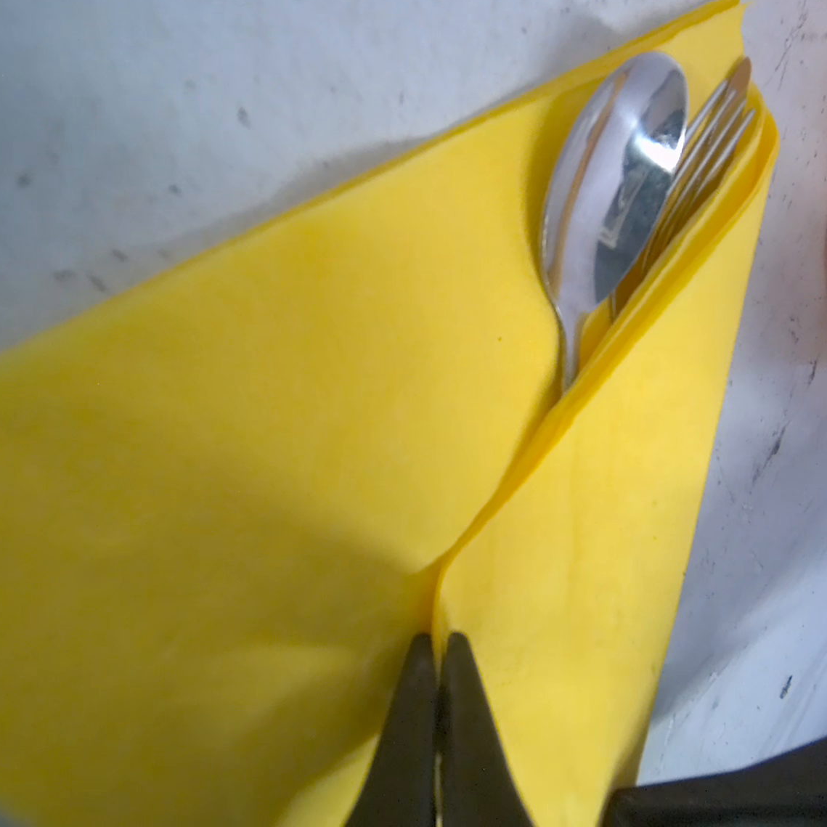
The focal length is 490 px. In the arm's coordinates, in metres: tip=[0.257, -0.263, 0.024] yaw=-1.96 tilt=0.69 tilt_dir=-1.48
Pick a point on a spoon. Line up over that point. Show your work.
Spoon: at (622, 150)
Spot straight below the gripper: (423, 654)
Offset right in the picture ~ 0.029 m
Offset up in the picture ~ 0.090 m
Picture right, in the arm's axes = (cos(yaw), sin(yaw)) = (cos(-1.96), sin(-1.96)) = (-0.379, -0.925)
Picture up, in the arm's axes = (-sin(yaw), cos(yaw)) = (0.925, -0.379)
Move = offset right * picture right + offset up * picture up = 0.029 * (-0.379, -0.925) + 0.090 * (0.925, -0.379) = (0.072, -0.061) m
New position = tip + move = (0.257, -0.263) + (0.072, -0.061) = (0.329, -0.324) m
Distance to move = sqrt(0.072**2 + (-0.061)**2) = 0.094 m
Lined up to begin with (within 0.02 m)? 0.094 >= 0.02, so no
